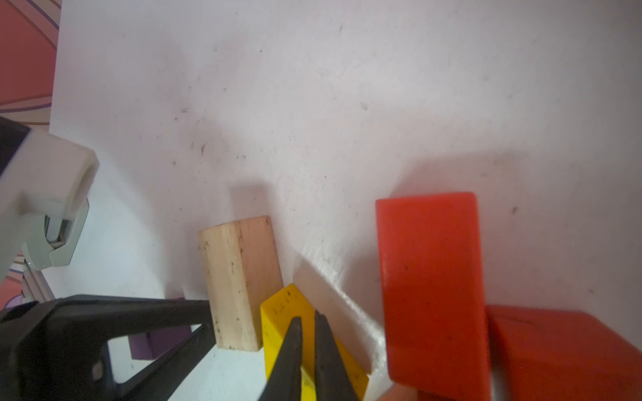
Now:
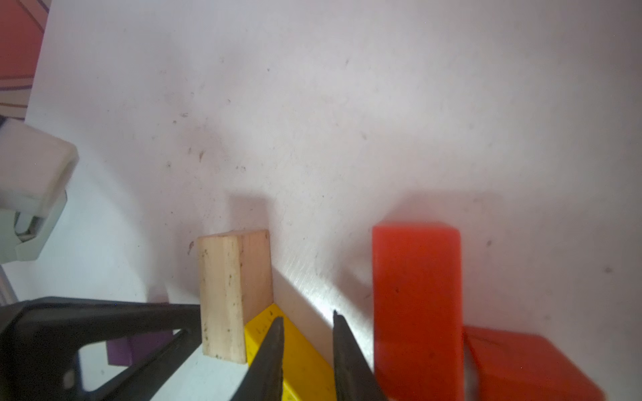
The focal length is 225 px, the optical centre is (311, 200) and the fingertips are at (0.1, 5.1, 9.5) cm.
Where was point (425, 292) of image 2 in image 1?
[439, 267]
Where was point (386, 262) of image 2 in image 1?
[392, 237]
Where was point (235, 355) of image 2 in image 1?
[247, 343]
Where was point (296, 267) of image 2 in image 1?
[303, 254]
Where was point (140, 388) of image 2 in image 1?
[165, 380]
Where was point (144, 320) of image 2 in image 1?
[164, 316]
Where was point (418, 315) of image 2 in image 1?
[432, 294]
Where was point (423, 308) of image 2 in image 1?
[438, 285]
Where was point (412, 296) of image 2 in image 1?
[424, 273]
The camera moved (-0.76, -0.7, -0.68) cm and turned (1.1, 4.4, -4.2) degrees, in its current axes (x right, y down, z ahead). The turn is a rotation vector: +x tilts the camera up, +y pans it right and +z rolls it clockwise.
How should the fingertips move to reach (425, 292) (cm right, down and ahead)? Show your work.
Same point in image 1: (439, 267)
Lens distortion: small, but non-square pixels can throw off triangulation
Depth ≈ 8.5 cm
Right of the camera ≈ 4.3 cm
Down from the camera ≈ 3.2 cm
From the fingertips = (right, down, depth) - fingertips = (4.3, 3.2, 8.5) - (0.1, 5.1, 9.5) = (4.2, -1.9, -1.0) cm
Would closing now pinch that exact spot? no
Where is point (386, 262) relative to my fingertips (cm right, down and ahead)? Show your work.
Same point in image 1: (392, 237)
Lens distortion: small
Corrected for the turn = (392, 237) rotated by (-1.1, -4.4, 4.2) degrees = (370, 246)
Parallax in x = 370 - 386 = -16 px
Pixels from centre = 370 - 311 = 59 px
Depth = (focal length · move right - pixels from centre · move ahead) / parallax = (225 · (-0.76) - 59 · (-0.68)) / (-16) = (-171 - (-40.12)) / (-16) = -130.88 / (-16) = 8.2 cm
Right of the camera ≈ 2.7 cm
Down from the camera ≈ 2.1 cm
From the fingertips = (right, down, depth) - fingertips = (2.7, 2.1, 8.2) - (0.1, 5.1, 9.5) = (2.6, -3.0, -1.3) cm
Would closing now pinch that exact spot? no
